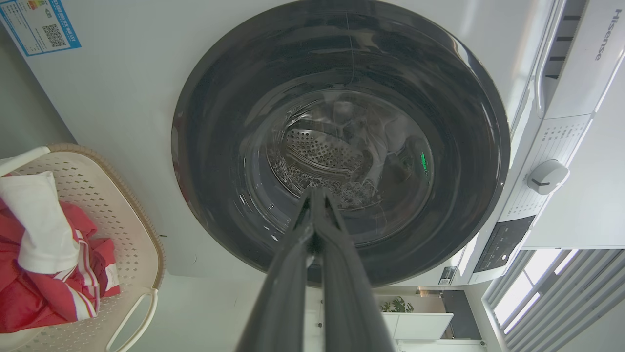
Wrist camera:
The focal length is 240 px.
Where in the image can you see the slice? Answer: I can't answer that: there isn't a slice in the photo.
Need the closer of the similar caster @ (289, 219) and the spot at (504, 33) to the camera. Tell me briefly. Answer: This photo doesn't show any similar caster.
How far apart are the spot at (364, 65) and the spot at (471, 158) in real space, point to point, in cm? Tell me briefly. Answer: About 19.2 cm.
Along the viewing direction, how far away is the spot at (559, 66), in cm? Tell me briefly. Answer: 29.6 cm or so.
